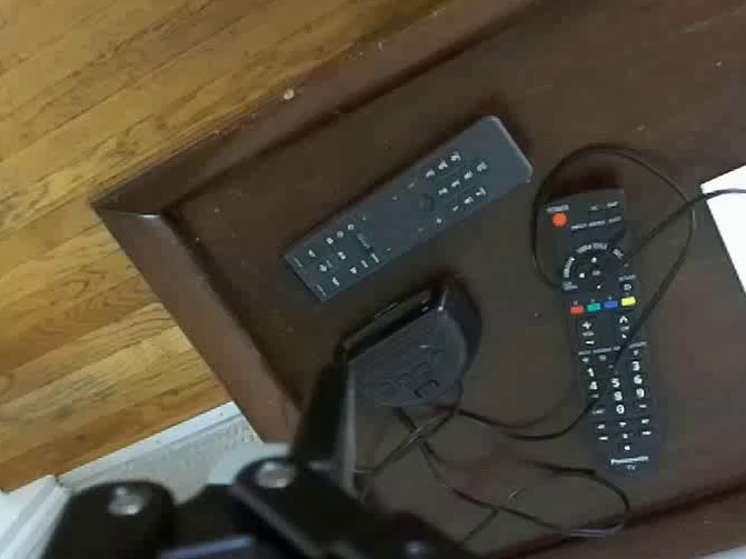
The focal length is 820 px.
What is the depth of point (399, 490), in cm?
64.2
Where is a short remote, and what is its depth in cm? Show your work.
Location: (471, 170)
Edges: (387, 181), (426, 240)
Apparent span = √((426 − 387)² + (240 − 181)²) = 71 px
Actual span ≈ 4.5 cm
Distance = focal length × actual span ÷ apparent span = 820 × 4.5 ÷ 71 = 52.0 cm
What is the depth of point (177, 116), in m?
1.228
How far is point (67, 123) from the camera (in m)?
1.261
